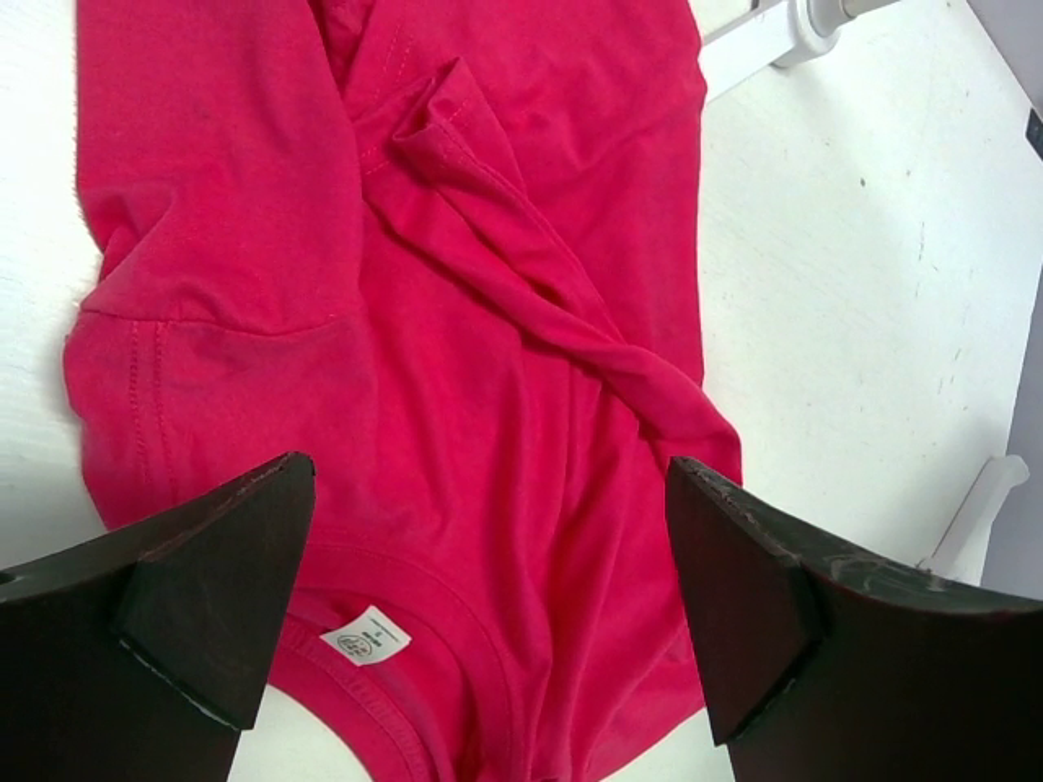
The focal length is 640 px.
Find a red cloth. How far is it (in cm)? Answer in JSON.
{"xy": [393, 227], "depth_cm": 27.1}
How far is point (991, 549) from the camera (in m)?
0.737
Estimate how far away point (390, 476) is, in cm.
29.1
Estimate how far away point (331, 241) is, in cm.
24.2
